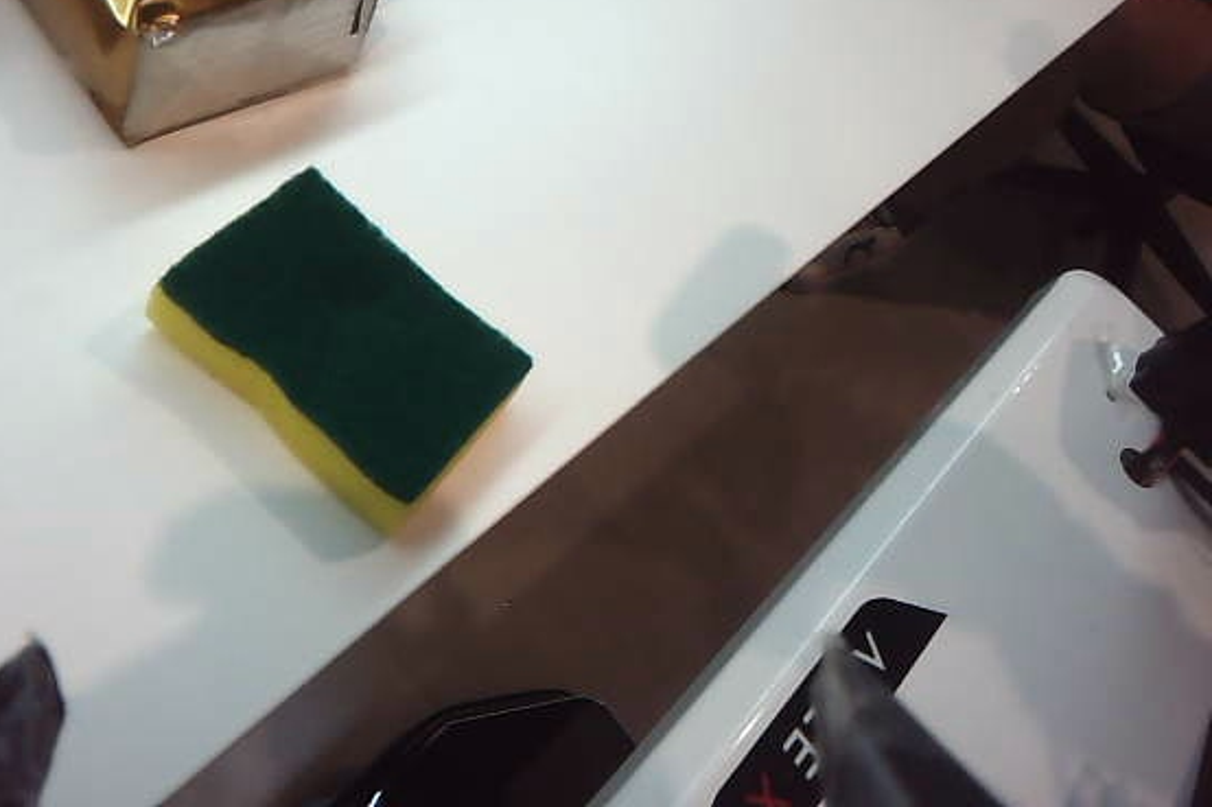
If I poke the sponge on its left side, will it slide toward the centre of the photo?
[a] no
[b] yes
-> b
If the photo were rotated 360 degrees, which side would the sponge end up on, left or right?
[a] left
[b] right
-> a
